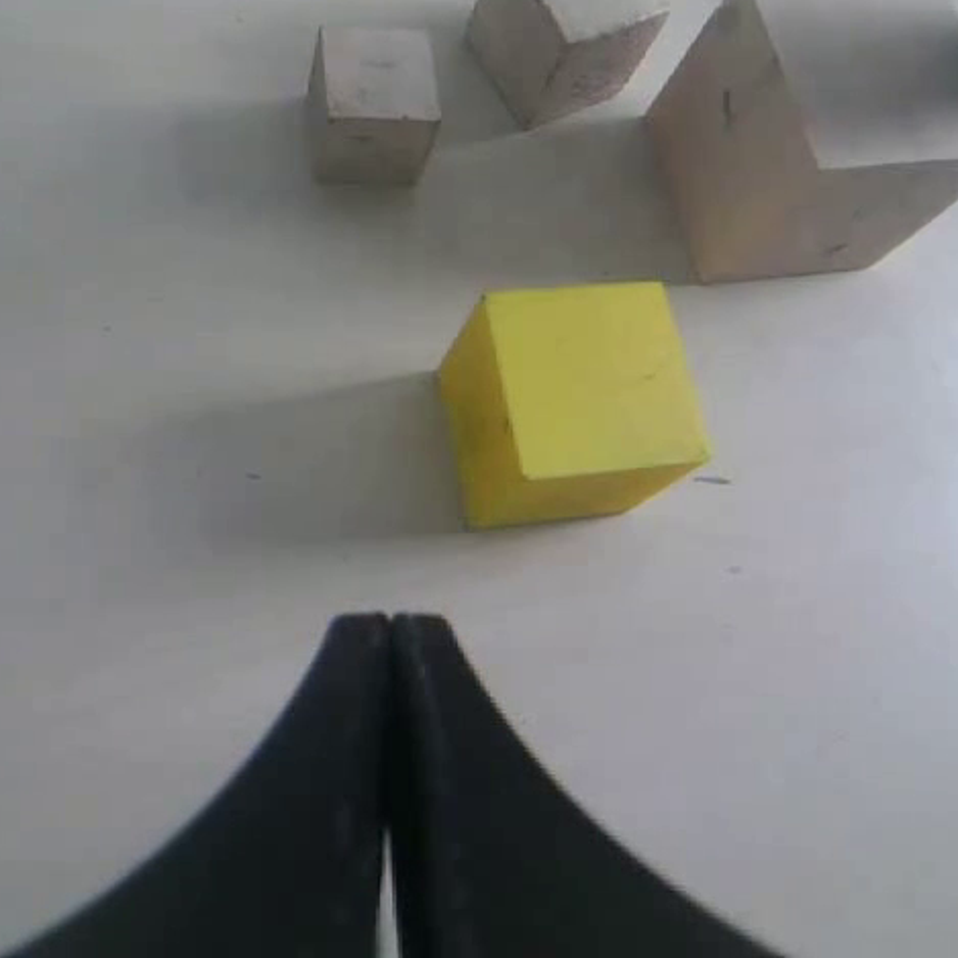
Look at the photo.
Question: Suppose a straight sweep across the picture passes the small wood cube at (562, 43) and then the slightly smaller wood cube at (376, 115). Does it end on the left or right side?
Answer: left

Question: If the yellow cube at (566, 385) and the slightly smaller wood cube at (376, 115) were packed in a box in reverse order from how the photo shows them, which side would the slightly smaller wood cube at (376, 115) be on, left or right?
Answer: right

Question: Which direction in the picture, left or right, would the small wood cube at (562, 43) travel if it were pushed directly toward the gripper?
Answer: left

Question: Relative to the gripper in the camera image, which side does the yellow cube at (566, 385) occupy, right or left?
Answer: right

